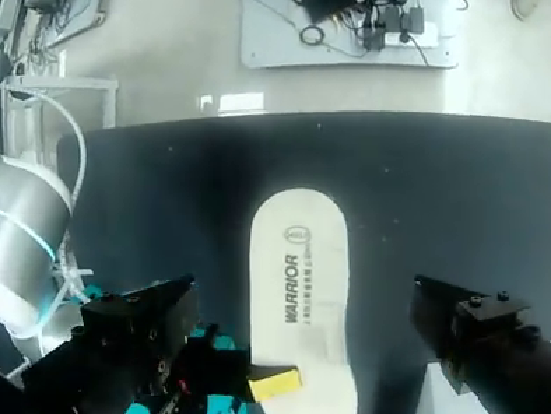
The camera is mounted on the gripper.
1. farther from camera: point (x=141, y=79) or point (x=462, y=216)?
I think point (x=141, y=79).
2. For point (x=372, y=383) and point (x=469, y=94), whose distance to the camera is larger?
Point (x=469, y=94) is deeper.
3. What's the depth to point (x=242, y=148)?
Its depth is about 0.386 meters.
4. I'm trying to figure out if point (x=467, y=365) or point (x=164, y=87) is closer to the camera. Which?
Point (x=467, y=365) is nearer.
